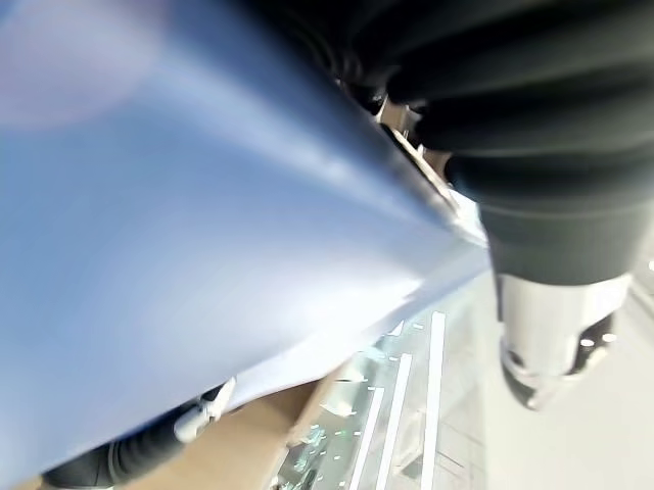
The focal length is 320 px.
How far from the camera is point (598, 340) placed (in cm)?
12.0

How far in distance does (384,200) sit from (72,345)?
0.092m

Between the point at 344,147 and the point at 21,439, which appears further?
the point at 21,439

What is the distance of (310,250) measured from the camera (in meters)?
0.089

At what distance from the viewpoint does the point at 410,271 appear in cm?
13.5

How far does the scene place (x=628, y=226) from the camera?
5.5cm

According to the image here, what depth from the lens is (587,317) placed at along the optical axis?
94mm

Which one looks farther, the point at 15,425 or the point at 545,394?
the point at 545,394

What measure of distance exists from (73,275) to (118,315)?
0.019 metres

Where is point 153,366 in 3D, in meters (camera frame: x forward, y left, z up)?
(0.111, 0.062, -0.037)

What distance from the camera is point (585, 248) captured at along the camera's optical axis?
0.213ft

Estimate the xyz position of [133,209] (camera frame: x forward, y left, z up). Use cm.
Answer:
(6.1, 3.8, 1.0)

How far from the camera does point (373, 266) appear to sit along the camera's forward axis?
118mm

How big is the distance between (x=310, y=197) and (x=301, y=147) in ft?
0.045

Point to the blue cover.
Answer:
[184, 236]

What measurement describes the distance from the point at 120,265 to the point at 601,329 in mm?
147

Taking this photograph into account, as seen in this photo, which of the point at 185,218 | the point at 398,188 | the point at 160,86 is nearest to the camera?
the point at 160,86

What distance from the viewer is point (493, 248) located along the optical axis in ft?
0.287
